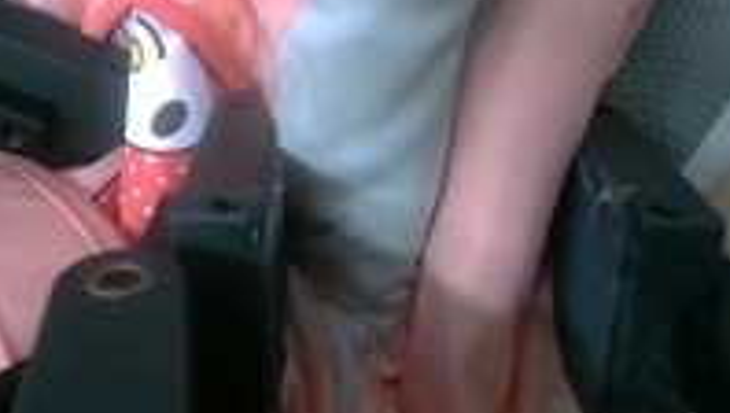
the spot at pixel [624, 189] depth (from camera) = 7.6 cm.
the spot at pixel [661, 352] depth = 7.6 cm.
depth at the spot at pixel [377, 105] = 7.5 cm.
